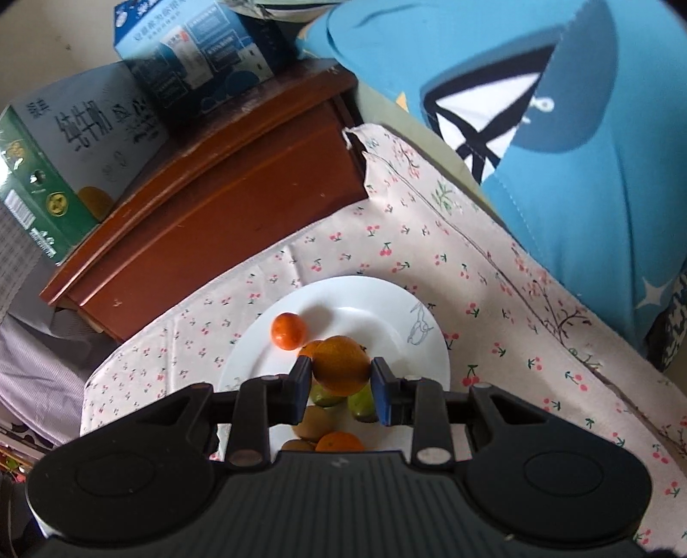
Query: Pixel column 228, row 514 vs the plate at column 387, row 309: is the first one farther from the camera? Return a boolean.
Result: False
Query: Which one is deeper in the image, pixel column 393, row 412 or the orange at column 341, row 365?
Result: The orange at column 341, row 365
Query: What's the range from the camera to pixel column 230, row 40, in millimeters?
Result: Roughly 347 millimeters
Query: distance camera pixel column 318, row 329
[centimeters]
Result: Roughly 28.2 centimeters
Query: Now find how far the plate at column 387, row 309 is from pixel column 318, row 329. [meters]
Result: Roughly 0.065 meters
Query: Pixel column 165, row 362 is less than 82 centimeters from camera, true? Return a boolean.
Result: True
